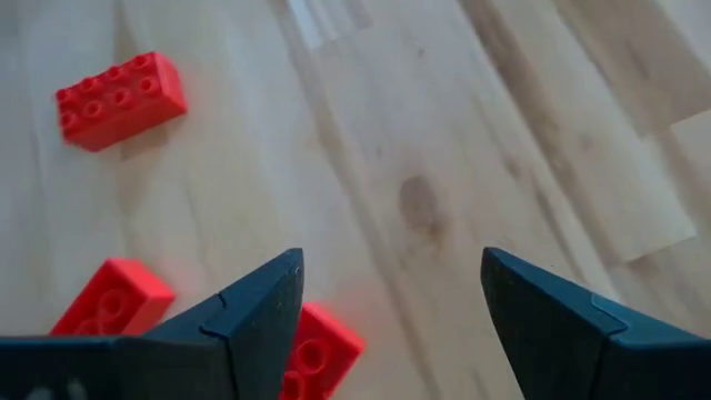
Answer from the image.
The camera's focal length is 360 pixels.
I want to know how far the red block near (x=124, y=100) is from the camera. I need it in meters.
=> ~0.187 meters.
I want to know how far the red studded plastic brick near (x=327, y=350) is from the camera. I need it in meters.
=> ~0.148 meters.
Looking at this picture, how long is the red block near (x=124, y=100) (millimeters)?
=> ~65 millimeters.
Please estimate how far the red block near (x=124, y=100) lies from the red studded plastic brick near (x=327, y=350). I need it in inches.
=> ~6.4 inches.
